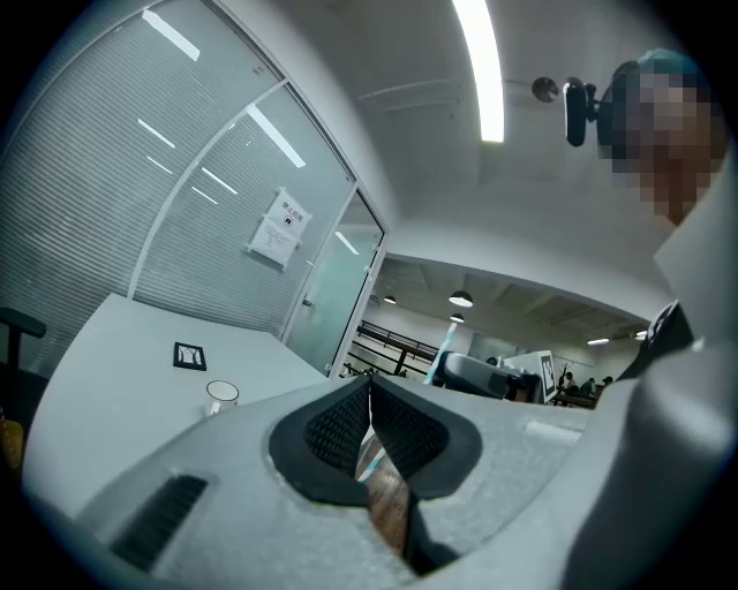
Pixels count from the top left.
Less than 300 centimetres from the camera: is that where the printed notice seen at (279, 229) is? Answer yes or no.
yes
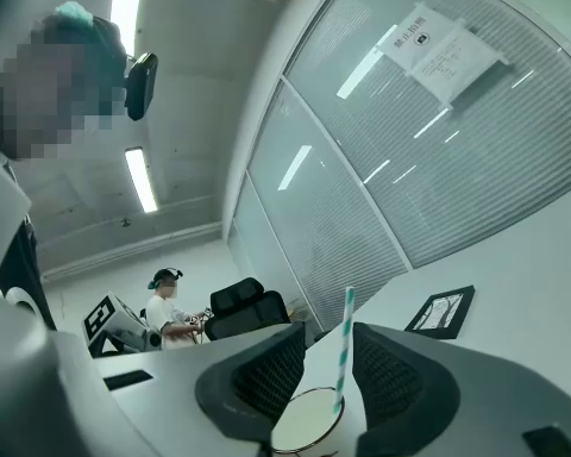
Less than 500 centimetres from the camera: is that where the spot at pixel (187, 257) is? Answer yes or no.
yes
